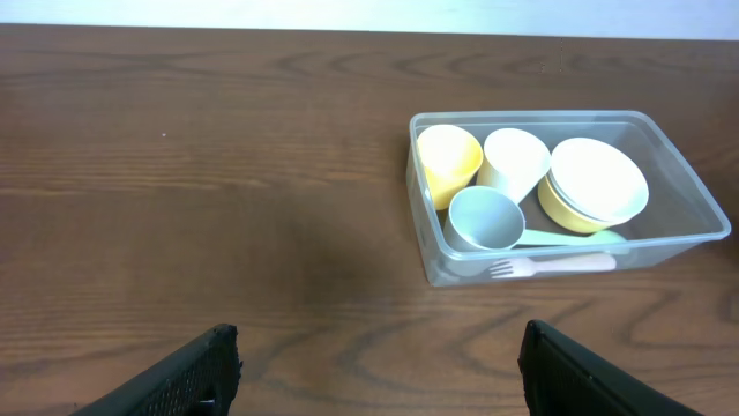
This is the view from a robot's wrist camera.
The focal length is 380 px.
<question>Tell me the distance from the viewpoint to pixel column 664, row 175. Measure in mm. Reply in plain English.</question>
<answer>Its depth is about 437 mm.</answer>
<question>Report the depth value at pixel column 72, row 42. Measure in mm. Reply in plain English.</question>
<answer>That's 589 mm.</answer>
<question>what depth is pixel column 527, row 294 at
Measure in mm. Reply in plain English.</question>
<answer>That's 424 mm.</answer>
